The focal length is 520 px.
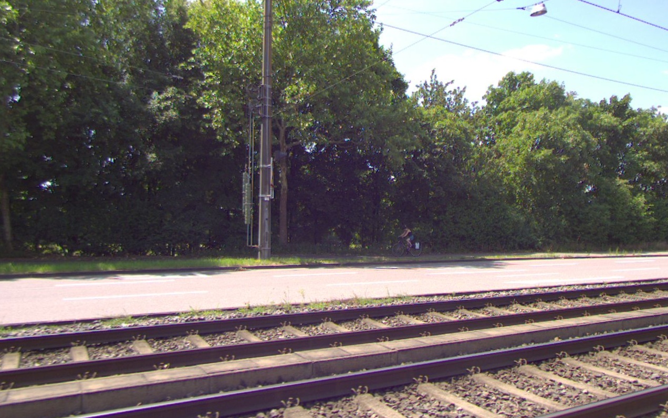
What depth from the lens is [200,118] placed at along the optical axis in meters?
24.5

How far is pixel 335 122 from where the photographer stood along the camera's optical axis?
2663 centimetres

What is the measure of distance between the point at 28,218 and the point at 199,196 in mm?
7634

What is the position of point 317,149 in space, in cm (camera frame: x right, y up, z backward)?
(-103, 352, -3221)

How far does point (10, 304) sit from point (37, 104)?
13.9 m

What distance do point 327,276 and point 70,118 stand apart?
13738 millimetres

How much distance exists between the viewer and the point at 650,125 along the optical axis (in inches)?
1517

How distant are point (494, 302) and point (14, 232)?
72.2 ft

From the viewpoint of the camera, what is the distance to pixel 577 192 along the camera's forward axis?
33.8 metres

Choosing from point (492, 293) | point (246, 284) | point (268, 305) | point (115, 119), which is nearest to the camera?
point (268, 305)

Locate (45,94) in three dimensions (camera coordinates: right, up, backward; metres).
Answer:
(-11.20, 4.27, -20.33)

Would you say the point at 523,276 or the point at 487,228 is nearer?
the point at 523,276

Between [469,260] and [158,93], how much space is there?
15.4 m

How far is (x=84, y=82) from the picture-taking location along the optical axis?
22.0 metres

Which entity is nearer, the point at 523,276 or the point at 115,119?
the point at 523,276

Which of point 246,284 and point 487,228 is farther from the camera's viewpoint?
point 487,228

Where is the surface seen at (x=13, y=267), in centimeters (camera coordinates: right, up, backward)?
(-997, -174, -1619)

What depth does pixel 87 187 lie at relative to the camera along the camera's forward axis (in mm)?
23931

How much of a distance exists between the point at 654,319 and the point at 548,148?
1100 inches

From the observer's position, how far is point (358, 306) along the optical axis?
26.7ft

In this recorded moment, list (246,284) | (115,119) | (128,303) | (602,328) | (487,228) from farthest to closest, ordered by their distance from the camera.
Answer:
(487,228)
(115,119)
(246,284)
(128,303)
(602,328)

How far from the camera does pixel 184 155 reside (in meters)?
27.8

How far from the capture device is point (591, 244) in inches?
1333
